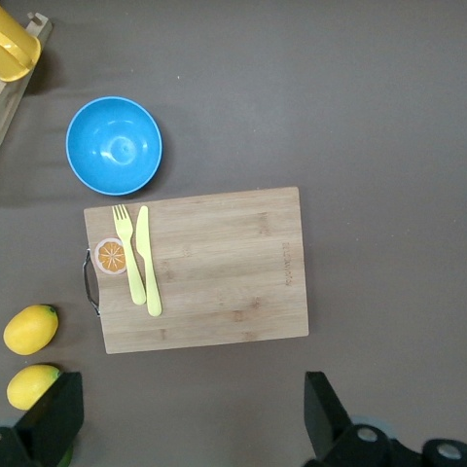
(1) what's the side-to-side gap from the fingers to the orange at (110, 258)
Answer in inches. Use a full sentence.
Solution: Taken left-right from the claw, the orange at (110, 258) is located 6.2 in left.
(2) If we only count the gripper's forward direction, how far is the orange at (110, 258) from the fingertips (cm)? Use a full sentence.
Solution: The forward offset of the orange at (110, 258) from the gripper's fingertips along the approach axis is 41.9 cm.
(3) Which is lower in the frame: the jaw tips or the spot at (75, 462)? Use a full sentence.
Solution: In the frame, the spot at (75, 462) appears lower than the jaw tips.
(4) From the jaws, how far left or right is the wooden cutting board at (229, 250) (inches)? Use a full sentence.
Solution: The lateral move that lines the hand up with the wooden cutting board at (229, 250) is 1.0 in right.
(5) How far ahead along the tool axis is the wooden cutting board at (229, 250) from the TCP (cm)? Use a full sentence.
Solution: The forward offset of the wooden cutting board at (229, 250) from the gripper's fingertips along the approach axis is 42.0 cm.
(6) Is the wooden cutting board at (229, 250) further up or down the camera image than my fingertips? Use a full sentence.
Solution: The wooden cutting board at (229, 250) is further up in the camera image.
